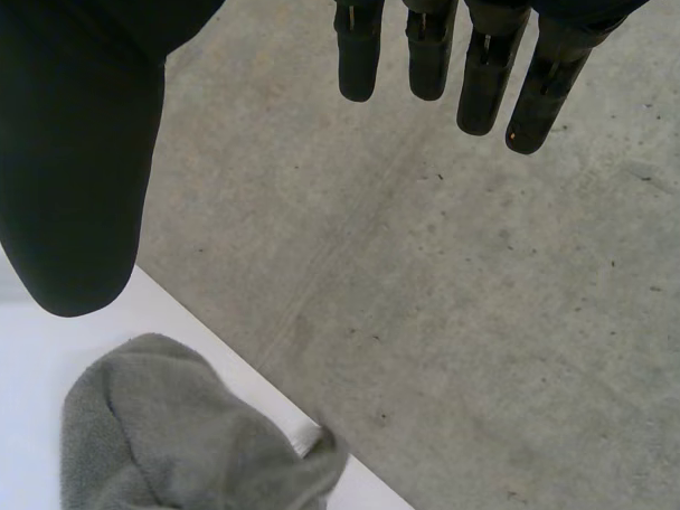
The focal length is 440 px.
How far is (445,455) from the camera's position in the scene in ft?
2.095

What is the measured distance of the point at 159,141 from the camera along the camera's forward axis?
84.5 centimetres

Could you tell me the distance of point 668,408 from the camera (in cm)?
55.9

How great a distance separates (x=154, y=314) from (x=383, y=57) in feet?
1.819

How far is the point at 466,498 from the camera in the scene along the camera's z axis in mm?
625

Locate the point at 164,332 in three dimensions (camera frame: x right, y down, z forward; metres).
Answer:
(-0.266, 0.118, 0.670)

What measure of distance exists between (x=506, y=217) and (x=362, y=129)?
0.266 meters

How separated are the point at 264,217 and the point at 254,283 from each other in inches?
4.51

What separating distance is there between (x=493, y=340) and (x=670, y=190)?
0.306 meters

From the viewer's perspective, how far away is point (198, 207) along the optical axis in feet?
2.636

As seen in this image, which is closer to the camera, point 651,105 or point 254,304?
point 651,105

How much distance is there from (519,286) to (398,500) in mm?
356

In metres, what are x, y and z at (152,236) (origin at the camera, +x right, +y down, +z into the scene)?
(-0.353, -0.035, 0.831)

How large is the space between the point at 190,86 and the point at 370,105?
0.361m

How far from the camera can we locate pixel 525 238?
628 millimetres

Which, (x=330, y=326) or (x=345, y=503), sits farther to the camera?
(x=330, y=326)

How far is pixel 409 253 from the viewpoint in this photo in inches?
26.68

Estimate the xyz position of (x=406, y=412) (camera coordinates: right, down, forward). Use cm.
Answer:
(10.0, 23.6, 66.1)

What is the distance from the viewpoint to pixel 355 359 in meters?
0.691

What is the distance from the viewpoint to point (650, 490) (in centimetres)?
55.8

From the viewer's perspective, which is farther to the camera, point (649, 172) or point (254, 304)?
point (254, 304)
